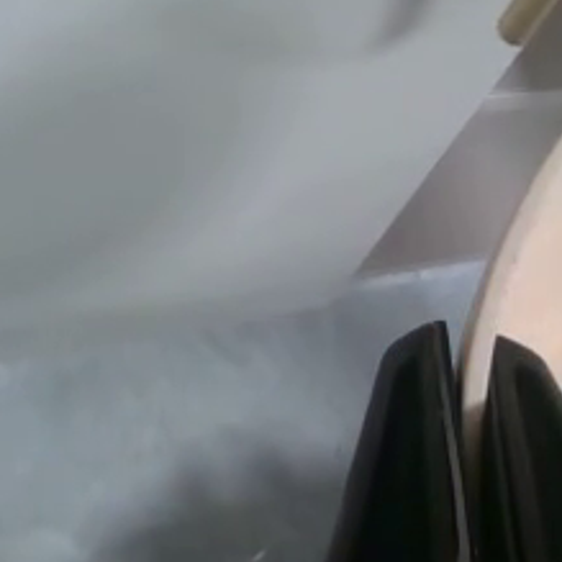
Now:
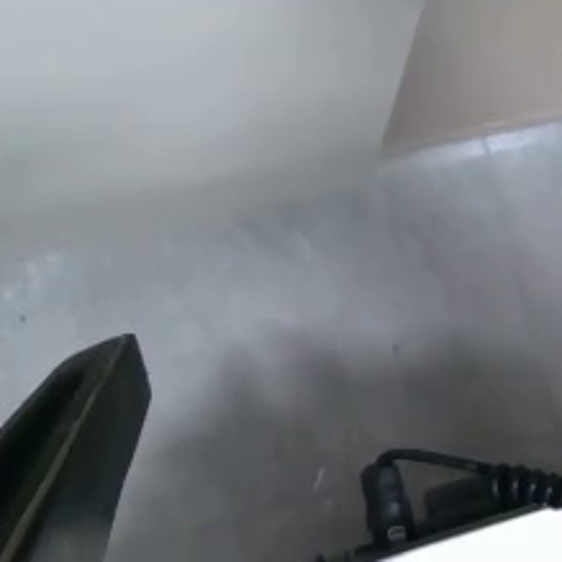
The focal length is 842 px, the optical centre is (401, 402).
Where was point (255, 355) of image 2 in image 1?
[210, 454]
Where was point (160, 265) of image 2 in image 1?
[123, 369]
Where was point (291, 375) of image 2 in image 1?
[242, 475]
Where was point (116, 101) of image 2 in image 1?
[165, 236]
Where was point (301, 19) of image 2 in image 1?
[334, 185]
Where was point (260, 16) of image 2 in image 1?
[306, 182]
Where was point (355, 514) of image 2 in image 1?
out of view
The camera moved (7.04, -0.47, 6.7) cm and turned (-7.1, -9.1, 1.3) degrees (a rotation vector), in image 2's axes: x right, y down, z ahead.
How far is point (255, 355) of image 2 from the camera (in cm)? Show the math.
Match in image 1: (210, 454)
Lens distortion: small
Corrected for the turn = (210, 454) rotated by (7.1, 9.1, -1.3) degrees = (347, 352)
Shift in x = 347 − 255 = 92 px
Pixels from centre = 347 − 401 = -54 px
Depth = (focal length × move right − pixels from centre × move ahead) ÷ shift = (842 × 7.04 − (-54) × 6.7) ÷ 92 = (5927.68 − (-361.8)) ÷ 92 = 6289.48 ÷ 92 = 68.4 cm
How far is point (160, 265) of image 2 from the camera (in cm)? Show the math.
Match in image 1: (123, 369)
Lens distortion: small
Corrected for the turn = (123, 369) rotated by (7.1, 9.1, -1.3) degrees = (261, 271)
Shift in x = 261 − 160 = 101 px
Pixels from centre = 261 − 401 = -140 px
Depth = (focal length × move right − pixels from centre × move ahead) ÷ shift = (842 × 7.04 − (-140) × 6.7) ÷ 101 = (5927.68 − (-938)) ÷ 101 = 6865.68 ÷ 101 = 68.0 cm
